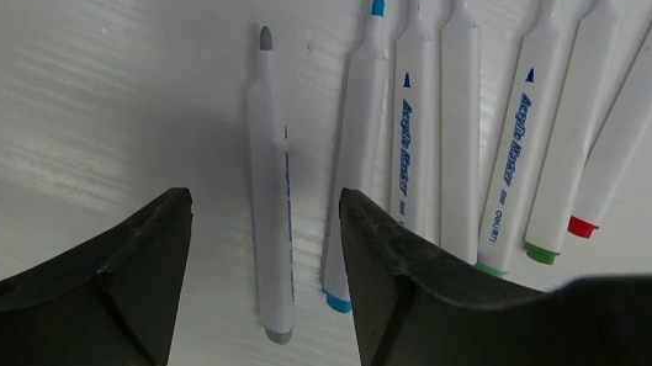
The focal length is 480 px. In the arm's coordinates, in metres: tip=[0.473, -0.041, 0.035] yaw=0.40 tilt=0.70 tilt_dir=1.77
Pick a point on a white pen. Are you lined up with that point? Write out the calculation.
White pen: at (264, 116)
Going straight down, the gripper lands at: (258, 183)
Error right in the image ≈ 0.002 m
Error up in the image ≈ 0.023 m
Image right, in the arm's axes = (cos(yaw), sin(yaw)) = (cos(0.40), sin(0.40)) = (0.921, 0.389)
Image up, in the arm's axes = (-sin(yaw), cos(yaw)) = (-0.389, 0.921)
Move = error right * image right + error up * image up = 0.002 * (0.921, 0.389) + 0.023 * (-0.389, 0.921) = (-0.007, 0.022) m
Target = tip + move = (0.473, -0.041) + (-0.007, 0.022) = (0.466, -0.019) m
Distance to move = sqrt((-0.007)^2 + 0.022^2) = 0.023 m
Lined up (within 0.02 m)? 0.023 >= 0.02, so no
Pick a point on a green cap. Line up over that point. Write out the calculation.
Green cap: at (539, 254)
Going straight down, the gripper lands at: (258, 183)
Error right in the image ≈ 0.110 m
Error up in the image ≈ -0.035 m
Image right, in the arm's axes = (cos(yaw), sin(yaw)) = (cos(0.40), sin(0.40)) = (0.921, 0.389)
Image up, in the arm's axes = (-sin(yaw), cos(yaw)) = (-0.389, 0.921)
Move = error right * image right + error up * image up = 0.110 * (0.921, 0.389) + (-0.035) * (-0.389, 0.921) = (0.115, 0.011) m
Target = tip + move = (0.473, -0.041) + (0.115, 0.011) = (0.588, -0.030) m
Distance to move = sqrt(0.115^2 + 0.011^2) = 0.116 m
Already lined up (within 0.02 m)? 0.116 >= 0.02, so no
